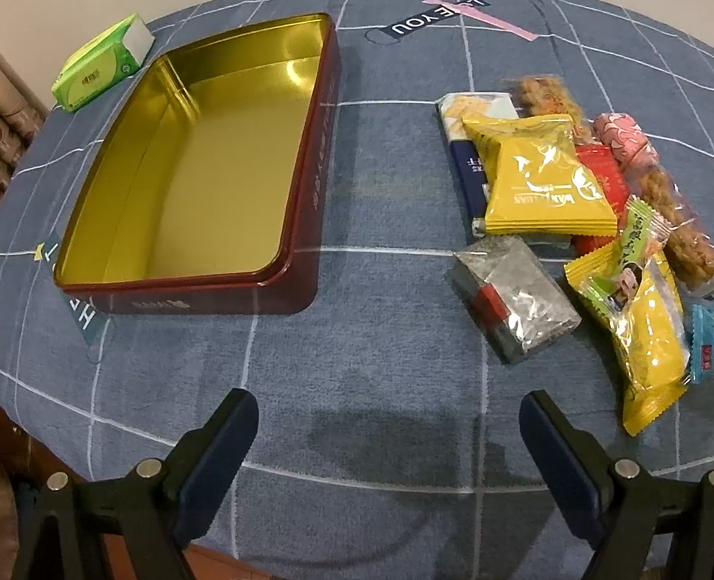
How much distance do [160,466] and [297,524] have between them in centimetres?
13.2

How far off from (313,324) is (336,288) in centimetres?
2.5

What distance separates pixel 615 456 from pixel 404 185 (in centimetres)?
21.3

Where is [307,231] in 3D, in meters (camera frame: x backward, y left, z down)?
(-0.194, 0.027, -0.032)

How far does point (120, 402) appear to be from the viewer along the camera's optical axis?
0.669ft

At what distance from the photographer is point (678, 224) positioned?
15.3cm

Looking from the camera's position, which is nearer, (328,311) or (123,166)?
(328,311)

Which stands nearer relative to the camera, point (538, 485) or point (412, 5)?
point (538, 485)

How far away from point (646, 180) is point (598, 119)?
0.245 ft

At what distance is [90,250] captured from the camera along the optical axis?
22.6 cm

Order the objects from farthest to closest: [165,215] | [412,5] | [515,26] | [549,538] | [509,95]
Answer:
[412,5] > [515,26] > [165,215] > [509,95] > [549,538]

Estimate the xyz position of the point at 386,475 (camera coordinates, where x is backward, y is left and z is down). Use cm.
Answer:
(-17.1, -1.4, 9.6)

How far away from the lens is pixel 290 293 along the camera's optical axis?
0.189 meters

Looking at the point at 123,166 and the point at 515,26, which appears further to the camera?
the point at 515,26

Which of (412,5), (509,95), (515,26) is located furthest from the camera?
(412,5)

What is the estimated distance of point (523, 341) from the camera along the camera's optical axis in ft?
0.535

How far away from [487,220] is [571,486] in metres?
0.143

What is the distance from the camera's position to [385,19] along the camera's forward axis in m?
0.304

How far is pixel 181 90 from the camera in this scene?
0.996 ft

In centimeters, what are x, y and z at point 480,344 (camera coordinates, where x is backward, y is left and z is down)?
(-18.7, -6.6, 3.0)

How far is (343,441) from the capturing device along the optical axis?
0.592 feet

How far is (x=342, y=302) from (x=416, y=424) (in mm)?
79

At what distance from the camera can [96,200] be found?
230 mm
